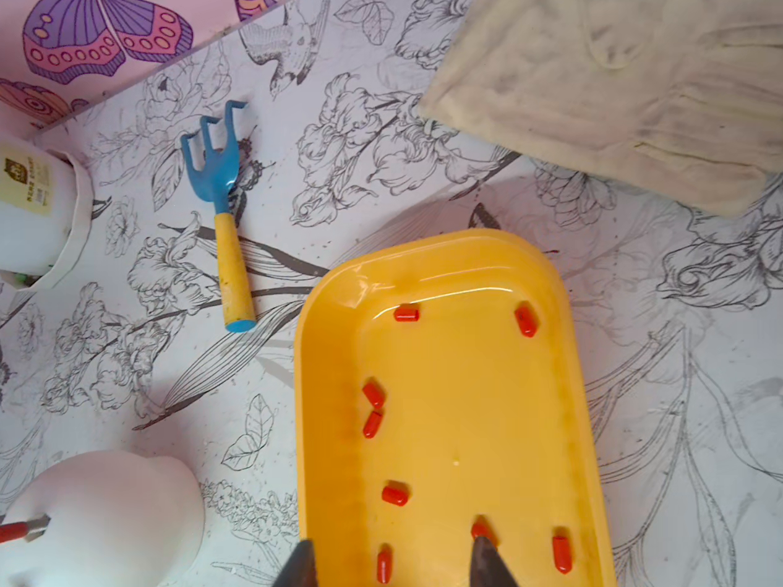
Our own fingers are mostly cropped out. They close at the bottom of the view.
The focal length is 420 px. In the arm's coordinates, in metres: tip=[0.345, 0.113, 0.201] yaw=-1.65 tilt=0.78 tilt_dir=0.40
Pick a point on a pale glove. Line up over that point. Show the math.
Pale glove: at (662, 85)
Where the gripper would land: (514, 474)
Error right in the image ≈ 0.102 m
Error up in the image ≈ 0.223 m
Image right, in the arm's axes = (cos(yaw), sin(yaw)) = (cos(-1.65), sin(-1.65)) = (-0.079, -0.997)
Image up, in the arm's axes = (-sin(yaw), cos(yaw)) = (0.997, -0.079)
Move = error right * image right + error up * image up = 0.102 * (-0.079, -0.997) + 0.223 * (0.997, -0.079) = (0.214, -0.119) m
Goal = tip + move = (0.345, 0.113) + (0.214, -0.119) = (0.559, -0.006) m
Distance to move = sqrt(0.214^2 + (-0.119)^2) = 0.245 m
Lined up already (within 0.02 m)? 0.245 >= 0.02, so no
